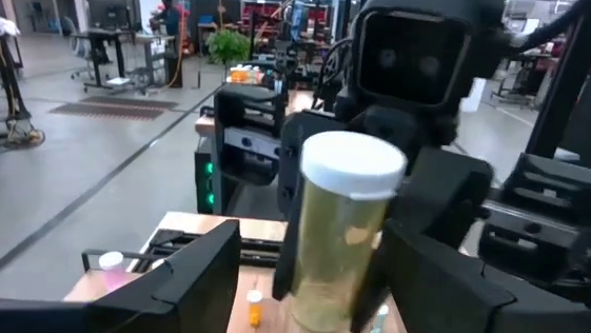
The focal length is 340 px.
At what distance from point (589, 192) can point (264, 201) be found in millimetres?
2326

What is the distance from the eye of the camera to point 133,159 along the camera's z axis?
10.040 ft

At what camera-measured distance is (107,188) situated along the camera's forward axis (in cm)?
258.1

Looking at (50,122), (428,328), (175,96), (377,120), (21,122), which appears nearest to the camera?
(428,328)

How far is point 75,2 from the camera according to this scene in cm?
506.7

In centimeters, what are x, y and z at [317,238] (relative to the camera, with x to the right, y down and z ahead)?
(0.6, 2.1, 9.8)

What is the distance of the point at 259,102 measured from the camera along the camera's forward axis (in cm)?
20.6

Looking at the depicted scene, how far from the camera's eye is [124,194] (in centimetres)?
252.2

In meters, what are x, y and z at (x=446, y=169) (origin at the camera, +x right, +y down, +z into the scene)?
(0.065, 0.001, 0.149)

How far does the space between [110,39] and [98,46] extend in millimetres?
218

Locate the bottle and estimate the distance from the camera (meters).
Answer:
(342, 238), 0.096 meters

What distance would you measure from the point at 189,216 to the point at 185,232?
77 millimetres

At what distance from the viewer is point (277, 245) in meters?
0.77

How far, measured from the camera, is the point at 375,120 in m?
0.18

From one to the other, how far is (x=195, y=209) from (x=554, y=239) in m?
2.42

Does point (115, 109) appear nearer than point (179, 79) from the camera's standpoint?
Yes

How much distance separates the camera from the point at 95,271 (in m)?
0.47

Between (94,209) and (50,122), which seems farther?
(50,122)
